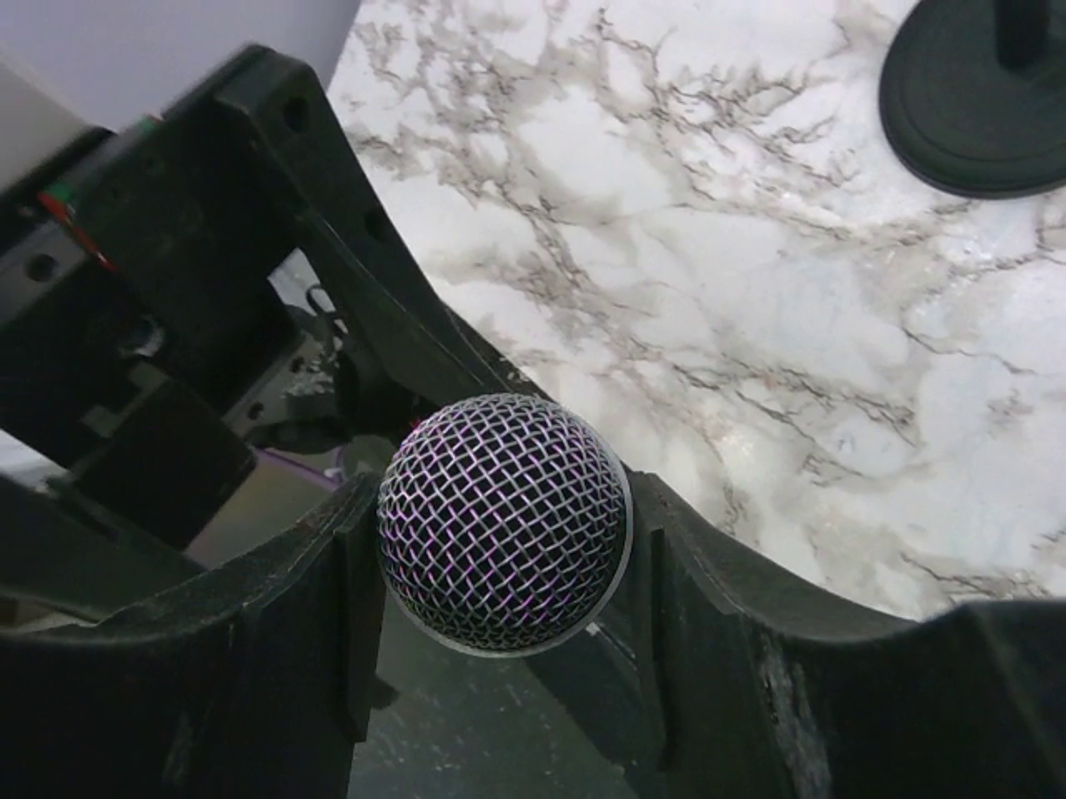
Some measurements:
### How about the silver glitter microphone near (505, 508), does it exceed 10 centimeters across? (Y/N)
N.

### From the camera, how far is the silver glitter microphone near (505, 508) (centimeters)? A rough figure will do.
11 centimeters.

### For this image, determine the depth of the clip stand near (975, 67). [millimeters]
280 millimeters.

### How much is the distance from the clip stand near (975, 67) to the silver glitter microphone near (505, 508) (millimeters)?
305 millimeters.

